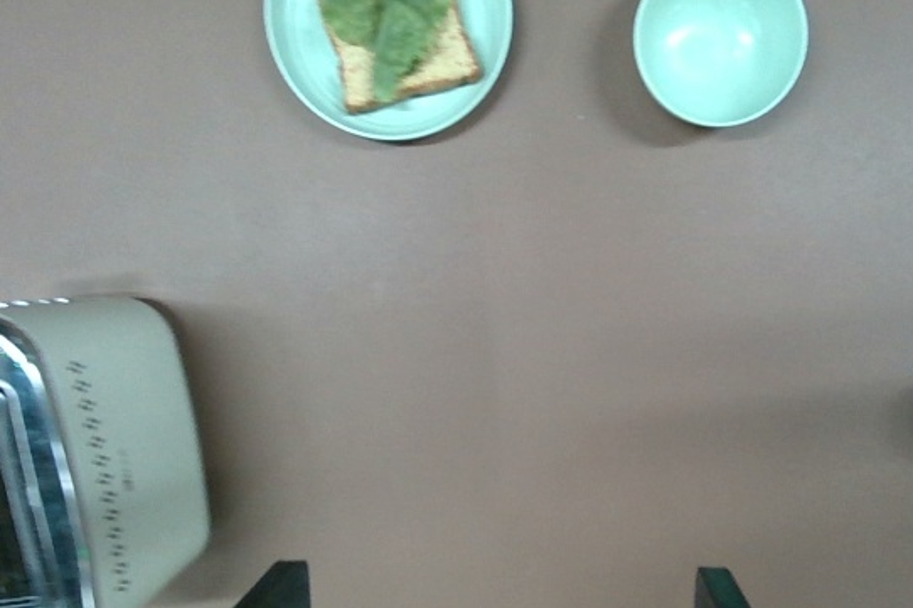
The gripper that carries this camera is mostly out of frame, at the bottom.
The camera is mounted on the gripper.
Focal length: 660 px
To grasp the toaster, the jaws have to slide left.
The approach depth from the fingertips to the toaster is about 275mm.
